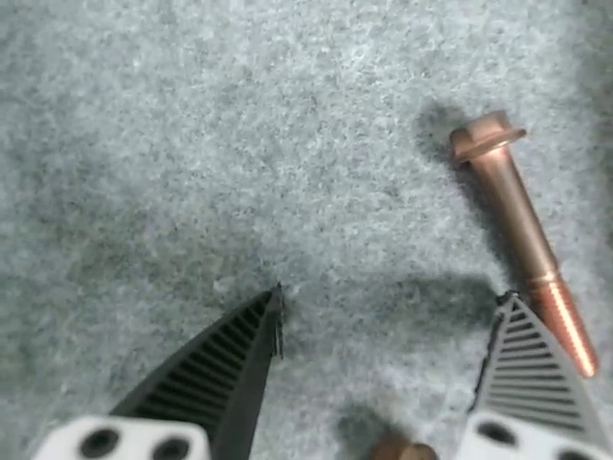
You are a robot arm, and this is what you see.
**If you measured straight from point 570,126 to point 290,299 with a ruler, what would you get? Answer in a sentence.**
I get 0.090 m.

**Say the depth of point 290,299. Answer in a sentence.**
I'd estimate 0.123 m.

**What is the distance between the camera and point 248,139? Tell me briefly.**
Somewhere near 0.118 m.

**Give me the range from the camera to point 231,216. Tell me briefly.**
0.120 m.

